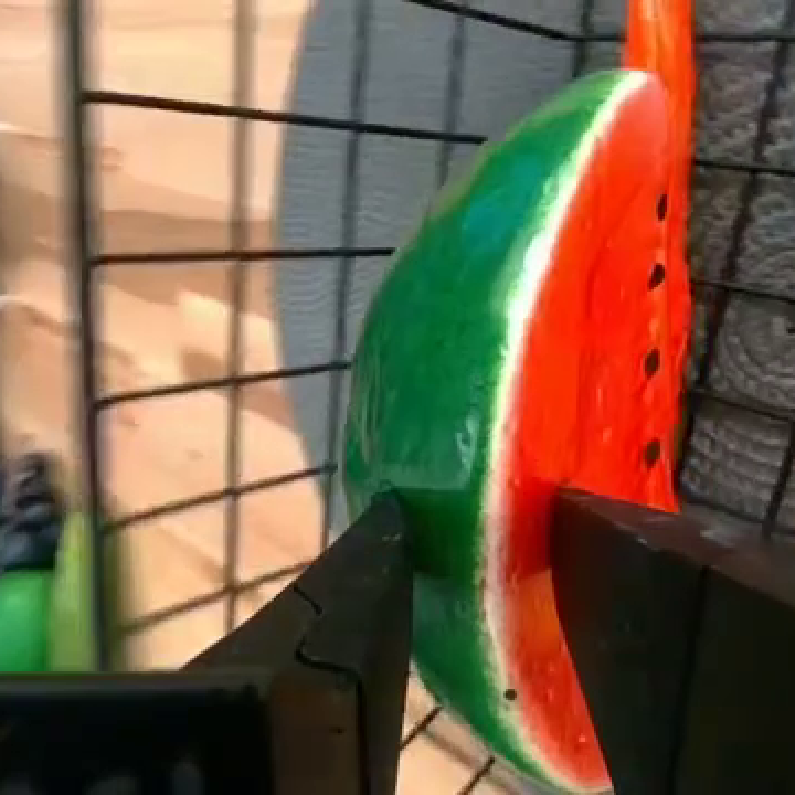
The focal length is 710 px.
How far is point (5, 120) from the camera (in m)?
0.384
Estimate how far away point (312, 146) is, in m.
0.249
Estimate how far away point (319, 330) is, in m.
0.268
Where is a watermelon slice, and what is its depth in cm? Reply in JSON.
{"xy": [515, 378], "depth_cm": 9.3}
